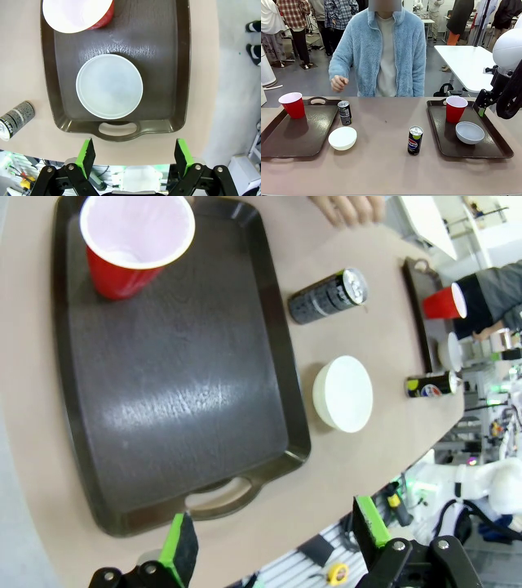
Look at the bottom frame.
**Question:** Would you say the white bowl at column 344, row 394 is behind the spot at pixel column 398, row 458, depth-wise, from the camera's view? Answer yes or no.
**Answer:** No

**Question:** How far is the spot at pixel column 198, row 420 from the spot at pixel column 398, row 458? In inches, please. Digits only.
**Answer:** 16.2

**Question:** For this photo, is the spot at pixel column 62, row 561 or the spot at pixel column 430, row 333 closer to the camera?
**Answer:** spot at pixel column 62, row 561

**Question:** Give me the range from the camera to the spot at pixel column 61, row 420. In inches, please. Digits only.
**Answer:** 9.9

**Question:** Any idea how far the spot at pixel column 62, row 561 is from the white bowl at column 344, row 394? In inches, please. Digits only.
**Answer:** 16.9

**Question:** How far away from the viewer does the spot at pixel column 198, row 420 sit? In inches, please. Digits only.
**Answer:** 13.4

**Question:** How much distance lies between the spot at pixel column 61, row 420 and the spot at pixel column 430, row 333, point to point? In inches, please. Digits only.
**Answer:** 30.8

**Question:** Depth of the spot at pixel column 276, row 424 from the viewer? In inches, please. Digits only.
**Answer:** 15.7

